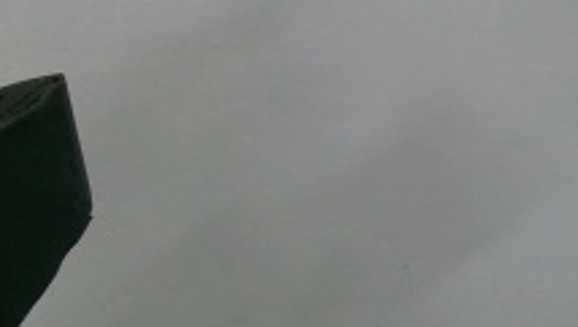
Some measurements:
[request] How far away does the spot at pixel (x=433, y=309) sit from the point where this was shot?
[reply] 161 millimetres
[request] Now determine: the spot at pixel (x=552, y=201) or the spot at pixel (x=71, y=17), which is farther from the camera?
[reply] the spot at pixel (x=71, y=17)
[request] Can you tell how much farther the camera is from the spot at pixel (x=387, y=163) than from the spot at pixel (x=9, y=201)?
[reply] 105 millimetres
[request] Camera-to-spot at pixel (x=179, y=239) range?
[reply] 170 millimetres
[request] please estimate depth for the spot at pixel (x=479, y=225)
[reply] 171 millimetres
